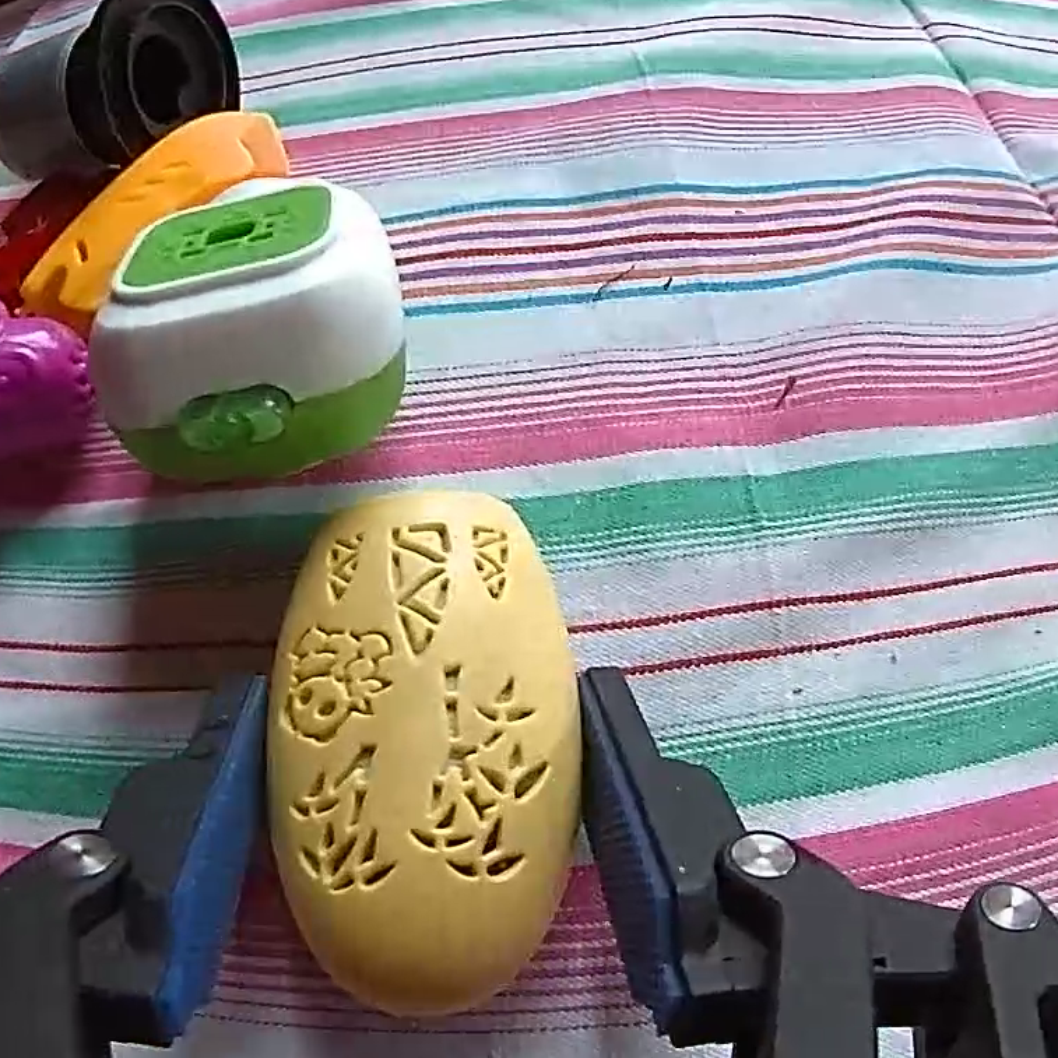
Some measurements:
In the real world, how wide is the yellow oval shell? I need it in m. -> ~0.04 m
Which is nearest the camera out of the bedspread at [784, 165] and the yellow oval shell? -> The yellow oval shell
